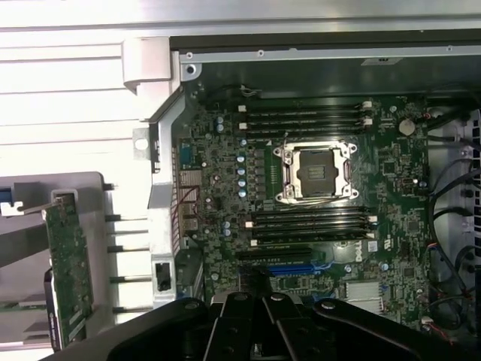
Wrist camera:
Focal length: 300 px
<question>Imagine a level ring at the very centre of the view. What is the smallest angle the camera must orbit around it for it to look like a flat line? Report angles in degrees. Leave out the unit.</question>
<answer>89</answer>
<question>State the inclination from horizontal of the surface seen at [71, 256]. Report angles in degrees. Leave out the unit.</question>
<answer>88</answer>
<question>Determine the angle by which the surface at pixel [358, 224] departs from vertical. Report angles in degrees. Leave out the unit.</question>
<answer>81</answer>
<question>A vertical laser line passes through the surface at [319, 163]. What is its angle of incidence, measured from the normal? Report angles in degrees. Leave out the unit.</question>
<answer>2</answer>
